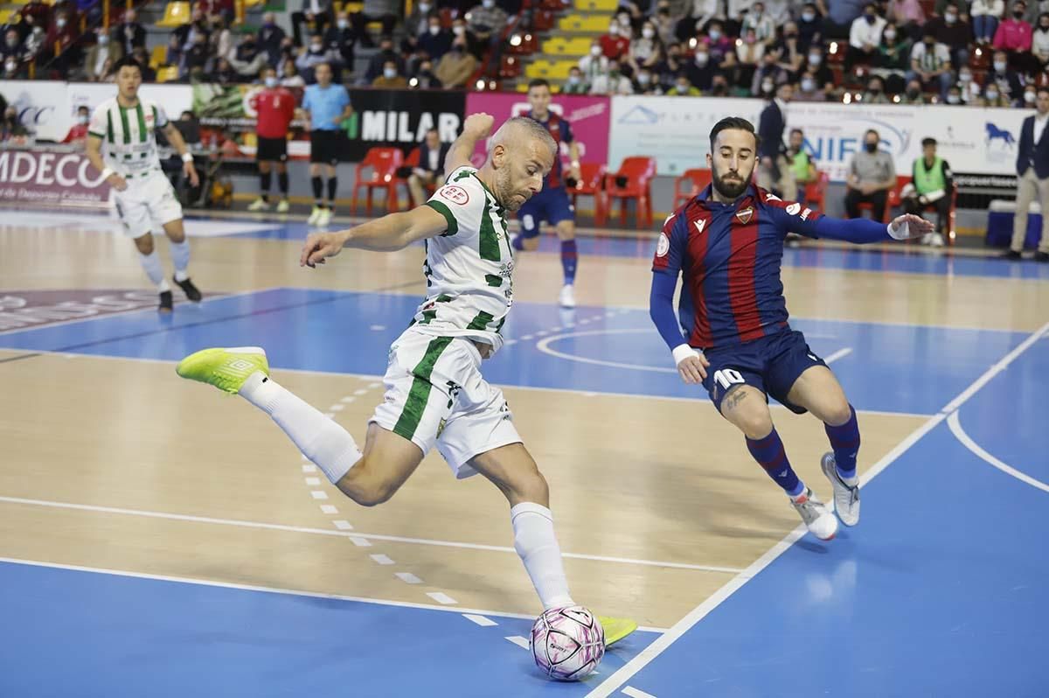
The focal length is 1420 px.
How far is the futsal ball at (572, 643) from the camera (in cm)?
450.4
